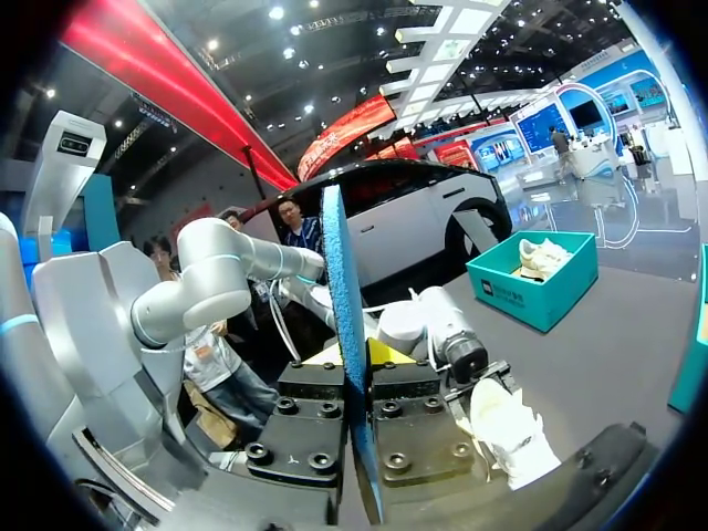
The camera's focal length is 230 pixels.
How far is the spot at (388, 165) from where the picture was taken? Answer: 273 cm.
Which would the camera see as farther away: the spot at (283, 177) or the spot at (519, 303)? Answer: The spot at (283, 177).
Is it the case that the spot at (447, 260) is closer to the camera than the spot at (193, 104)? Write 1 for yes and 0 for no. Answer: 1
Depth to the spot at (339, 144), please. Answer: 582 cm.
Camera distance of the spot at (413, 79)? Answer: 528 cm.
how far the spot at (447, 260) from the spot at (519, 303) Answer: 245 cm.
